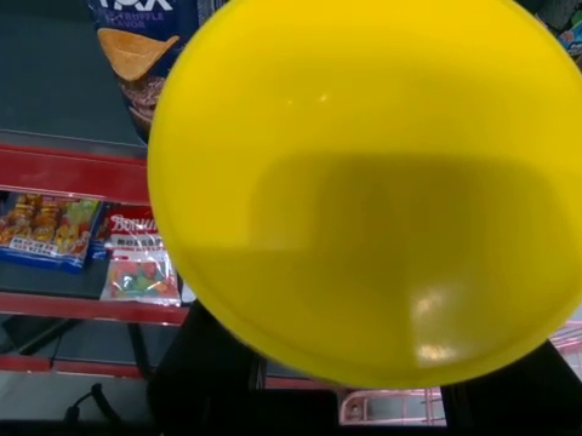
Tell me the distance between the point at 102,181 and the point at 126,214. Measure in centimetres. 42cm
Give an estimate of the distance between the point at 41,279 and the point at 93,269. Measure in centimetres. 8cm
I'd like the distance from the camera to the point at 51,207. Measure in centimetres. 71cm
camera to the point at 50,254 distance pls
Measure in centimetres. 68cm
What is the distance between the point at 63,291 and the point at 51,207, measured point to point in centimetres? 15cm
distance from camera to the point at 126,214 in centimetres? 71cm
